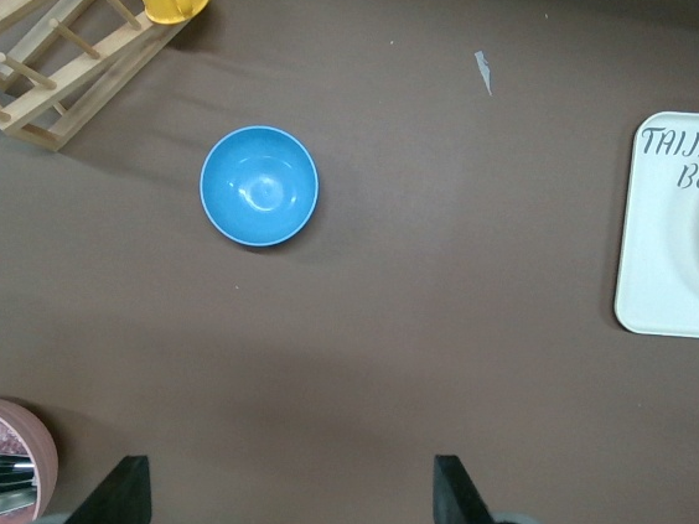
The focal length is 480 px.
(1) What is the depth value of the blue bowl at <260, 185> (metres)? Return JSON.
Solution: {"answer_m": 0.581}
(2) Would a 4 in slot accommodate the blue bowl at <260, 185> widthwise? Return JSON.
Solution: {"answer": false}
